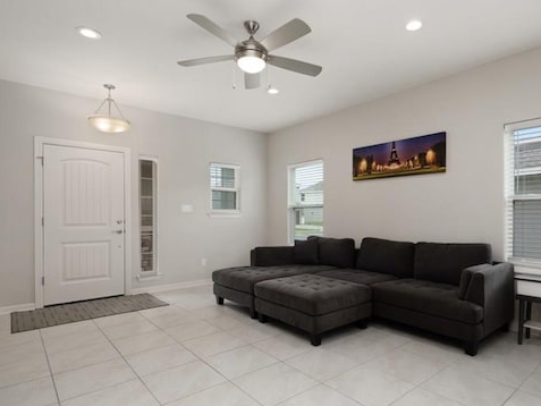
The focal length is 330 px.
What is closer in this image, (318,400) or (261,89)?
(318,400)

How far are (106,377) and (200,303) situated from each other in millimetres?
1997

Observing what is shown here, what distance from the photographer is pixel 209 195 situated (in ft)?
18.9

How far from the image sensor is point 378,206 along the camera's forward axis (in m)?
4.41

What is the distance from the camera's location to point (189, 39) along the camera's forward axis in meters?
3.13

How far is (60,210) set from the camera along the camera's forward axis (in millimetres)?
4593

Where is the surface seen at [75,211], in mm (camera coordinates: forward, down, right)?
(4685, 125, -2560)

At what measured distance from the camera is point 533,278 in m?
2.70

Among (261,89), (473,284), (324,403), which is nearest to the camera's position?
(324,403)

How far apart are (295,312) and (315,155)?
3.02 meters

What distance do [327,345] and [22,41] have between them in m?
3.95

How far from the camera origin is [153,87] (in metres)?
4.36

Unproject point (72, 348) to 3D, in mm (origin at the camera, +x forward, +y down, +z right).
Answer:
(3072, 1295, -1734)

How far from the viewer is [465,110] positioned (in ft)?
11.4

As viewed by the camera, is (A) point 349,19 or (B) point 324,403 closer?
(B) point 324,403

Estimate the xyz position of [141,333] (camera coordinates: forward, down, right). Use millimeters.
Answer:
(3389, 1309, -1266)

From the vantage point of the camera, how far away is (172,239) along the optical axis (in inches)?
213

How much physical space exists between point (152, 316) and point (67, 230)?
5.68 feet

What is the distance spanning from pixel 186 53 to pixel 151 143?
7.10ft

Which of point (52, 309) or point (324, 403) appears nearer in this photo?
point (324, 403)

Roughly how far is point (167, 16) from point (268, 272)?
2818 mm

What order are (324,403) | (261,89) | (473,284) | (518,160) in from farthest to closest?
(261,89) → (518,160) → (473,284) → (324,403)

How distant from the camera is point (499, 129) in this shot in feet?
10.5
